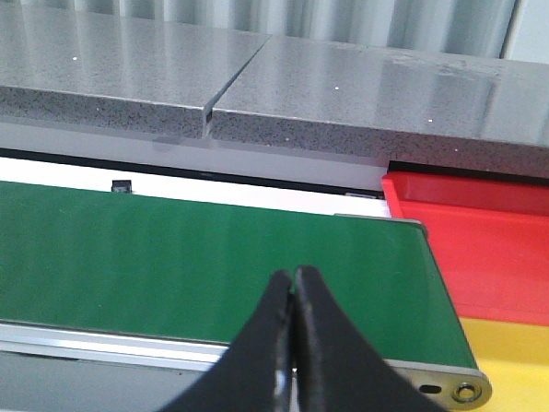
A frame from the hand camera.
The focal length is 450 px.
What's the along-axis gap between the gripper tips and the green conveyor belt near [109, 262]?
16.2 centimetres
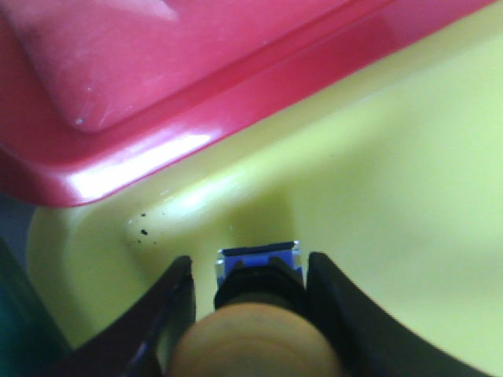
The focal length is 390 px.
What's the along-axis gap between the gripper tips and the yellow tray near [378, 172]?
5.0 centimetres
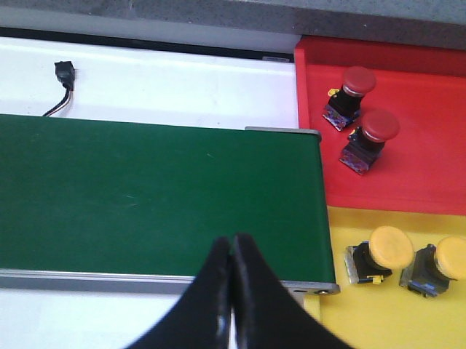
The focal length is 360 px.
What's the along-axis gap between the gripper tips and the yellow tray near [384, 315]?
17.5 centimetres
